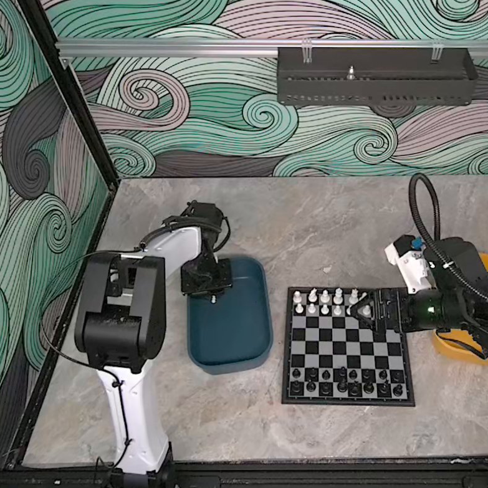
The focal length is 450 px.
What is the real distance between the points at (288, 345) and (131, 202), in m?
0.590
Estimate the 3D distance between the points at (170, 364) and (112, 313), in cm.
39.9
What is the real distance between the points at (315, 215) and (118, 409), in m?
0.690
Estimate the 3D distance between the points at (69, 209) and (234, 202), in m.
0.392
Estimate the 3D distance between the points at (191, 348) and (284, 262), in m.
0.308
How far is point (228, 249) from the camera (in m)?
1.093
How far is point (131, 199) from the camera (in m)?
1.201
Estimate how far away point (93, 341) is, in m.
0.543
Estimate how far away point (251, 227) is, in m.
1.151
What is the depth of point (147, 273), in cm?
55.5
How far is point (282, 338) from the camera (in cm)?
93.7
